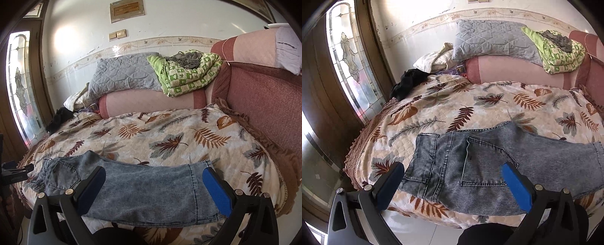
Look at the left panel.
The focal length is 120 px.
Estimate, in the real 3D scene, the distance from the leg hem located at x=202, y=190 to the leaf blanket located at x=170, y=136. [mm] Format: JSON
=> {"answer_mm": 287}
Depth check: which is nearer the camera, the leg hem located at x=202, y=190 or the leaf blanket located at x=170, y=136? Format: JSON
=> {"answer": "leg hem"}
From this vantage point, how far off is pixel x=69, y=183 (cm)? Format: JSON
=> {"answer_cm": 27.9}
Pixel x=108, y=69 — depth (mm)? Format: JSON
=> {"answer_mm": 775}
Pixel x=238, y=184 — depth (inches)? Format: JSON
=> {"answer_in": 8.9}
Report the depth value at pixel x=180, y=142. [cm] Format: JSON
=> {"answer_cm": 44.6}
